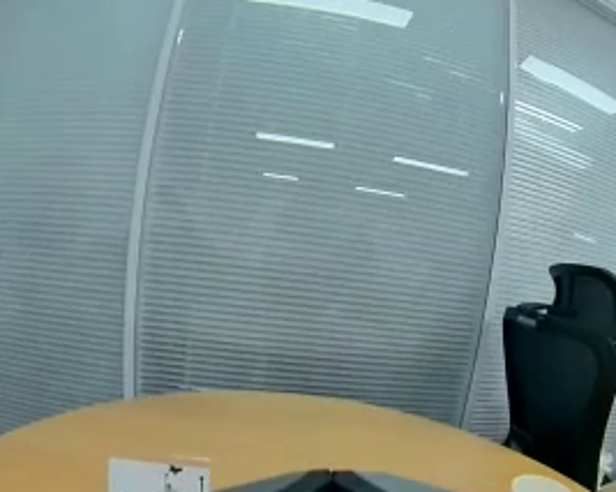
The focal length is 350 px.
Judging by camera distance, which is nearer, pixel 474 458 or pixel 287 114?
pixel 474 458

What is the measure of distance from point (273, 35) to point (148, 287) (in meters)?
0.810

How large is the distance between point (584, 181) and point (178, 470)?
1.440 m

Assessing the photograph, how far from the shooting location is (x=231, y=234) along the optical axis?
0.954 meters

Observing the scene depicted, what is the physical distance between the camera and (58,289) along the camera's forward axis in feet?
2.958

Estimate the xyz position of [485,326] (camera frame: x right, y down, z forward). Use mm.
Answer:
(561, 244, 999)

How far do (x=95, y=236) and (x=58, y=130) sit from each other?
349mm

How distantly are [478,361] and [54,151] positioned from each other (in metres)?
1.451

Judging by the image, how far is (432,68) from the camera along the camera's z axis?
40.05 inches

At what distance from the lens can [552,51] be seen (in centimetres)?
106.4

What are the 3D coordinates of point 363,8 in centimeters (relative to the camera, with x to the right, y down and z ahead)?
(16.4, -75.0, 100.5)

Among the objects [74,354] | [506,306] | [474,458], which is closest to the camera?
[474,458]

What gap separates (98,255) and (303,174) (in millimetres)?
622

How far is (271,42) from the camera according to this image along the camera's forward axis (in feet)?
3.208

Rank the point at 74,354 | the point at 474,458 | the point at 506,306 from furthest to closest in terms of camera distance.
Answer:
1. the point at 506,306
2. the point at 74,354
3. the point at 474,458

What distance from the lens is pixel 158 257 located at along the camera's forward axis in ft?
3.064

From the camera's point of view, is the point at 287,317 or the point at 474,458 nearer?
the point at 474,458

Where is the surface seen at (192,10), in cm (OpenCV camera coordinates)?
(-34.7, -72.0, 96.0)

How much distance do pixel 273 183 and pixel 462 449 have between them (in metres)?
0.793

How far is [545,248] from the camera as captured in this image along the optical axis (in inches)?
40.82

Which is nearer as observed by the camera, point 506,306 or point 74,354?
point 74,354

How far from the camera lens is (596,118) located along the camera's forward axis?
1.076 meters

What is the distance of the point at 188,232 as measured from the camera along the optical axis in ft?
3.095
